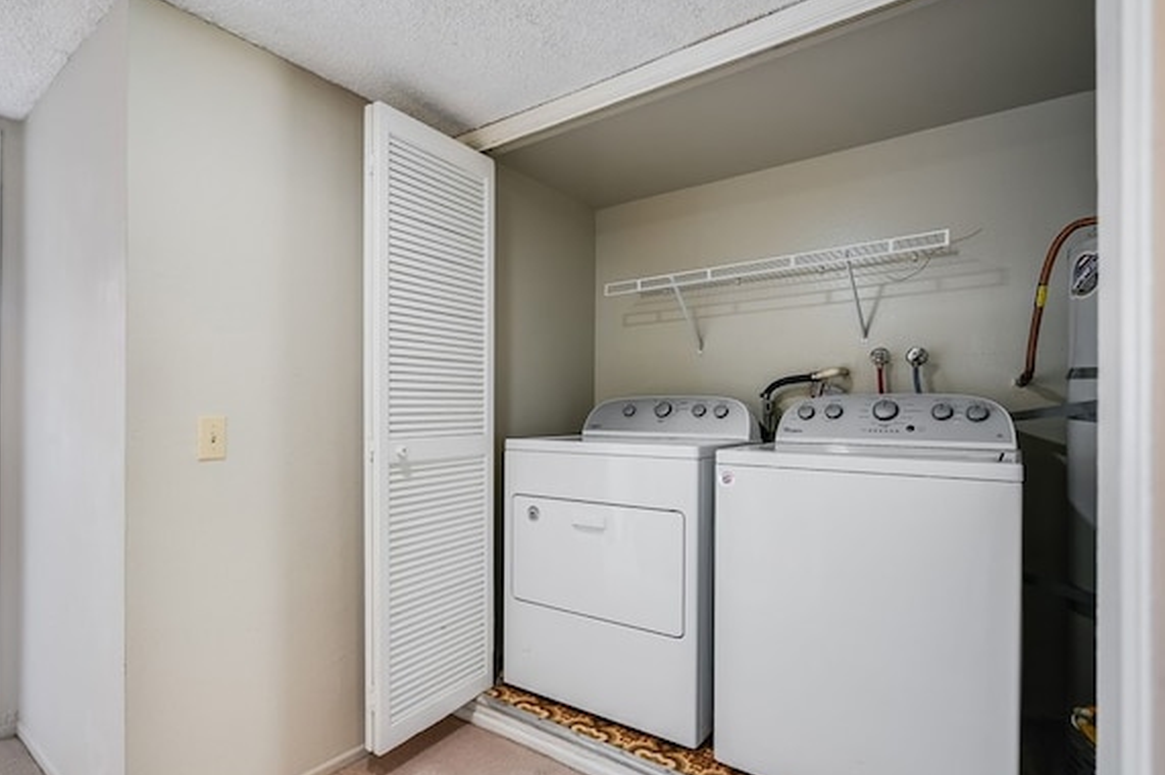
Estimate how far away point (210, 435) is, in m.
1.589
